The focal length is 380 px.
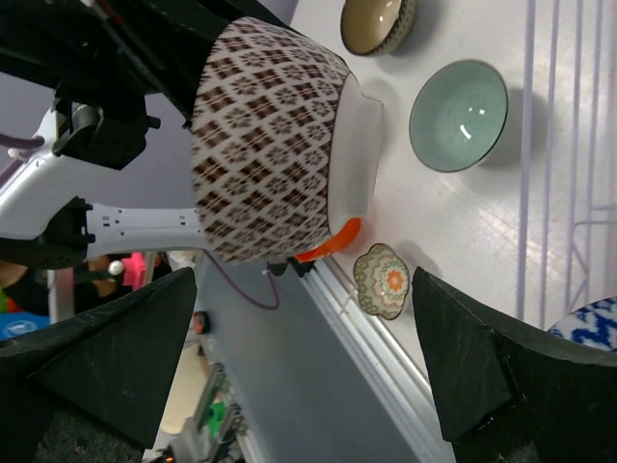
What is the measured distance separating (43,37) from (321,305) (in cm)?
52.3

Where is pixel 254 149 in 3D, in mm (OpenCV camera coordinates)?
(-22, -29, 136)

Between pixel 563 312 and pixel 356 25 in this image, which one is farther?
pixel 356 25

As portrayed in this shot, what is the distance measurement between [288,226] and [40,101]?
72.6 cm

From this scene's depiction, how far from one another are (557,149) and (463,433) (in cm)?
35.4

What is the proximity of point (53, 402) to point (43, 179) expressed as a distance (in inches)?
14.15

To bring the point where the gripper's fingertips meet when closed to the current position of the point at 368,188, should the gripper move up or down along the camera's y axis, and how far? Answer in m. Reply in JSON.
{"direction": "up", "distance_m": 0.038}

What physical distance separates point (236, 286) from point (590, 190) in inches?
29.26

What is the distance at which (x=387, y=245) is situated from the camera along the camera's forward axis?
0.534 meters

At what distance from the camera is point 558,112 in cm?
36.1

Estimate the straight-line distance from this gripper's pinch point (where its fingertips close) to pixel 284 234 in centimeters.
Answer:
2.0

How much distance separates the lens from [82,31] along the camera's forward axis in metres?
0.239

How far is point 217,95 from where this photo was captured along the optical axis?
133 mm

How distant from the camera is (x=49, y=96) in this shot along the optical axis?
0.664 metres

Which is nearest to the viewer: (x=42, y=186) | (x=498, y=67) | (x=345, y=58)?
(x=42, y=186)

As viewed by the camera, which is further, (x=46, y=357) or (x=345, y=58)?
(x=345, y=58)

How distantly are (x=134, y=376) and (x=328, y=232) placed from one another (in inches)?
3.84

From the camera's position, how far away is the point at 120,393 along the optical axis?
0.094 metres

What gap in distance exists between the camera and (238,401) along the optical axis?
91.7 cm

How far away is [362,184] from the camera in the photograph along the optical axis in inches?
6.82

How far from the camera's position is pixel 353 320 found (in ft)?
1.941

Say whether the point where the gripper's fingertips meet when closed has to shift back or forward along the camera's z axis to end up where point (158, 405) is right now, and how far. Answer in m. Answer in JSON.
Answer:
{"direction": "back", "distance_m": 0.033}

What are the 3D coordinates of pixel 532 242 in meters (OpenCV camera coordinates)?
(0.219, 0.013, 0.380)

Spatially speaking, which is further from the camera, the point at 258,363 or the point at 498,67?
the point at 258,363

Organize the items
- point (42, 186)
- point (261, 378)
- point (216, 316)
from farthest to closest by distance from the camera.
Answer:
point (216, 316), point (261, 378), point (42, 186)

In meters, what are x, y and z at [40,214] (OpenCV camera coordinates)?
(-0.295, -0.016, 0.400)

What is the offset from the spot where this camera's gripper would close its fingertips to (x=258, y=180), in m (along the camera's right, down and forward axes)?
(-0.016, -0.036, -0.009)
